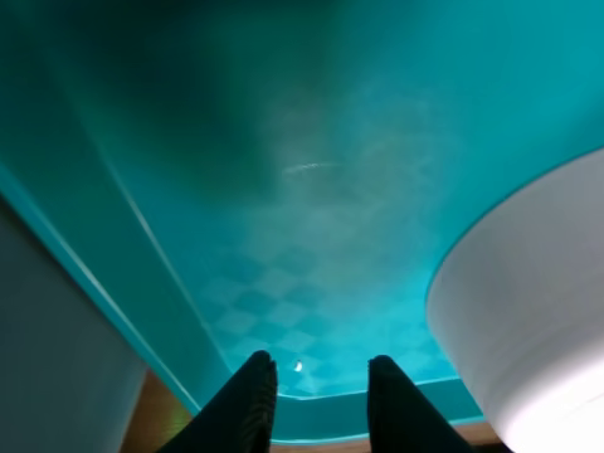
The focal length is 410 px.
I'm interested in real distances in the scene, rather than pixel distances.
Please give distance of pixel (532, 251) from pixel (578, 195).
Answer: roughly 1.8 cm
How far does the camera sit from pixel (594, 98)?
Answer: roughly 9.3 cm
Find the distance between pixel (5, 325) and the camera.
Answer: roughly 9.5 cm
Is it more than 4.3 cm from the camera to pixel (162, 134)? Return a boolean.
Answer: true
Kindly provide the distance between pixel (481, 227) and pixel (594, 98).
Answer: roughly 4.3 cm
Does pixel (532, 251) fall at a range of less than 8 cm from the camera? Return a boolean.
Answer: false
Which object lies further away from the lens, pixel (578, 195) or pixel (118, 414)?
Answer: pixel (118, 414)
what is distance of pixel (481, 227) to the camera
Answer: roughly 11.8 cm
